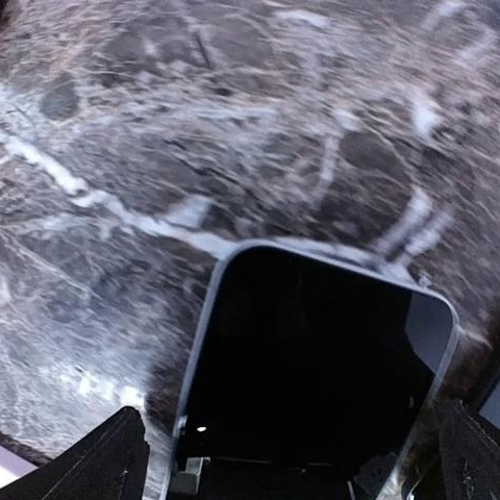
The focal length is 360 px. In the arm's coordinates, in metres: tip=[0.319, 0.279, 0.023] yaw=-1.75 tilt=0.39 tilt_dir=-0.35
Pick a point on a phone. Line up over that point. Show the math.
Phone: at (320, 356)
Going straight down, the gripper lands at: (293, 419)
Gap right in the picture ≈ 0.008 m
Gap up in the picture ≈ 0.021 m
Picture right, in the arm's axes = (cos(yaw), sin(yaw)) = (cos(-1.75), sin(-1.75)) = (-0.178, -0.984)
Picture up, in the arm's axes = (-sin(yaw), cos(yaw)) = (0.984, -0.178)
Move = gap right × picture right + gap up × picture up = 0.008 × (-0.178, -0.984) + 0.021 × (0.984, -0.178) = (0.019, -0.012) m
Target = tip + move = (0.319, 0.279) + (0.019, -0.012) = (0.338, 0.267) m
Length of the move = √(0.019² + (-0.012)²) = 0.022 m
Lined up before moving (within 0.02 m)? 0.022 ≥ 0.02, so no
